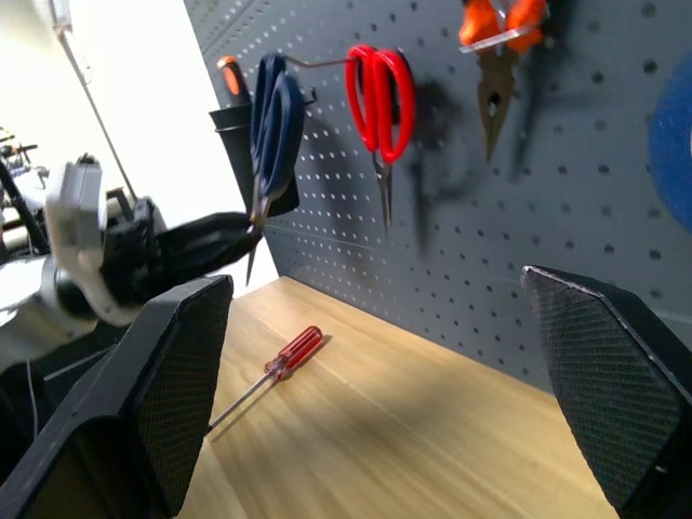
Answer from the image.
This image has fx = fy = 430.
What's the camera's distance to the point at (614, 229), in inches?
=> Around 10in
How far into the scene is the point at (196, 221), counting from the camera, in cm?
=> Around 32cm
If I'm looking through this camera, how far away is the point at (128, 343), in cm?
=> Around 7cm
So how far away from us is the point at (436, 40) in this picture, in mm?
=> Around 301mm
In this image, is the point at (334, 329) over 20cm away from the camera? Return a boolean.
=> True
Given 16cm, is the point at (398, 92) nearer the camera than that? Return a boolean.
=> False
